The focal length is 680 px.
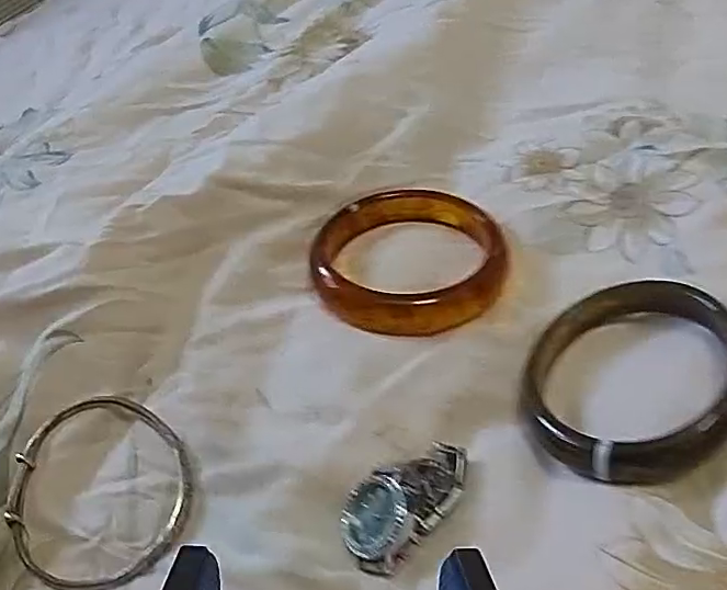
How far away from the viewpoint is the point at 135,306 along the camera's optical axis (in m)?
0.248

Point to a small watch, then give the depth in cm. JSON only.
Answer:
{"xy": [402, 508], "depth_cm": 18.2}

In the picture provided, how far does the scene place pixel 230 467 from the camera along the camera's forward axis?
205 mm

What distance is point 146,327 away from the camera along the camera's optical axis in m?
0.246

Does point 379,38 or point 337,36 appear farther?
point 337,36

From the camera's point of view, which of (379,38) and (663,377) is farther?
(379,38)

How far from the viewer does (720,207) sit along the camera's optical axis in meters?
0.239

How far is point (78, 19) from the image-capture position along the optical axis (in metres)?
0.740

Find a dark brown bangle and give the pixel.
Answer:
[637,379]

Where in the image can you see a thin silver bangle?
(104, 497)

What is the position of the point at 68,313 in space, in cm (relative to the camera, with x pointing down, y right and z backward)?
(0.5, -11.4, -24.5)

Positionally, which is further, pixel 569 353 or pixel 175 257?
pixel 175 257

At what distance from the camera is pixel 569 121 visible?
0.311 meters

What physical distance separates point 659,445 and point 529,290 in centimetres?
8.4

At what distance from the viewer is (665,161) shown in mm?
268

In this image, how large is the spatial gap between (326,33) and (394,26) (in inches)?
3.38

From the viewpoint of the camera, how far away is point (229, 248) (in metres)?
0.270

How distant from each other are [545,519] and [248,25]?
0.437 meters

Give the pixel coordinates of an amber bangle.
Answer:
(408, 279)

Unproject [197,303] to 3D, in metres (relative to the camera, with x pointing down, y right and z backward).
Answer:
(0.002, -0.063, -0.255)

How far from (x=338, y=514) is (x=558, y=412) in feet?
0.239
